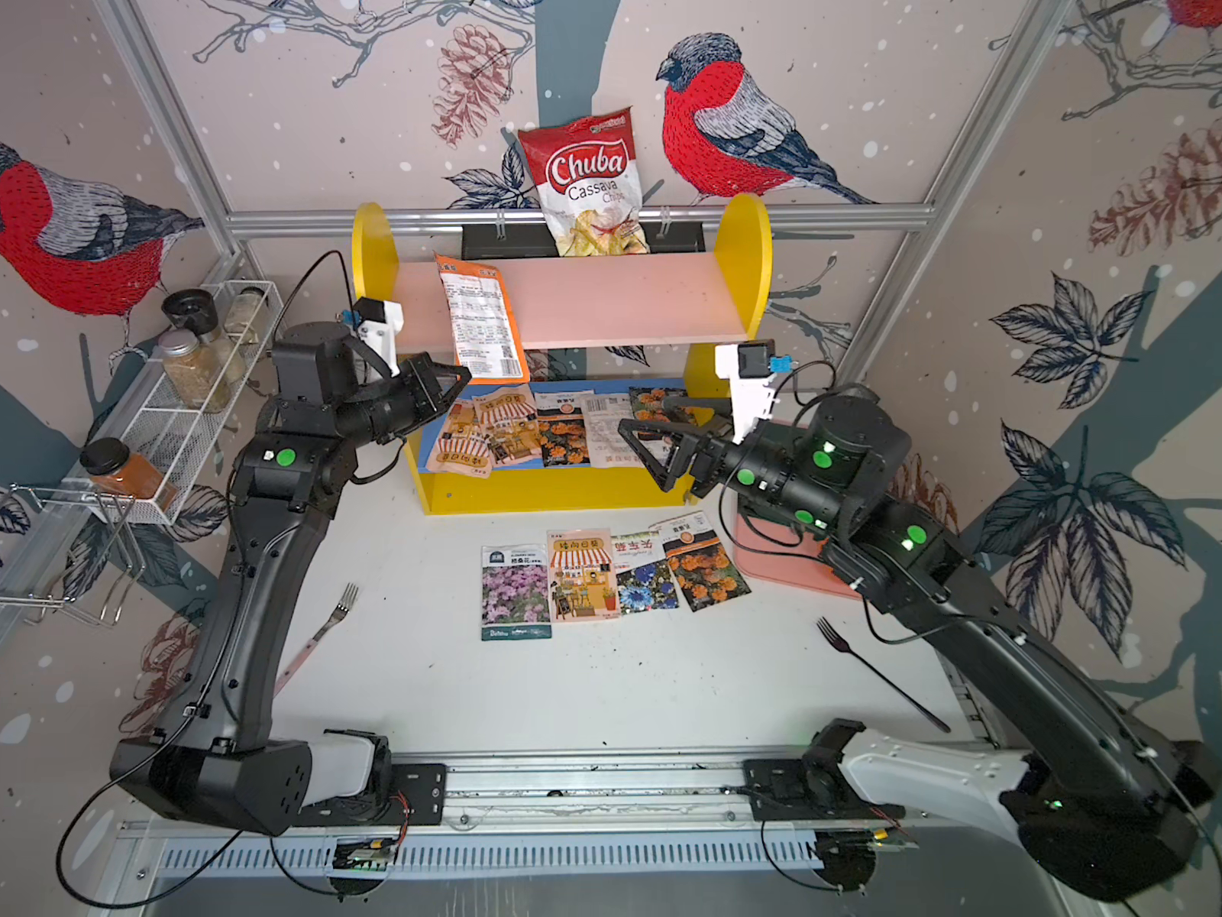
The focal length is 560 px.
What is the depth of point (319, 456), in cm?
45.8
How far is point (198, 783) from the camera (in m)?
0.367
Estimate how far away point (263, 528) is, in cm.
43.8
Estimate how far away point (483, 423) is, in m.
0.985
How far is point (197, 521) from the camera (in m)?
0.903
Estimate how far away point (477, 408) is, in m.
1.006
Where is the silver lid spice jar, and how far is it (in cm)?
(192, 372), 72.8 cm
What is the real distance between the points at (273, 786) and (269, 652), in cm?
10.5
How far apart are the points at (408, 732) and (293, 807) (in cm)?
39.1
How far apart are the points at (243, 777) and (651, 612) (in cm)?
66.0
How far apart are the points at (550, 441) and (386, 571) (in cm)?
35.9
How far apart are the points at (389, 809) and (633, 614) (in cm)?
44.2
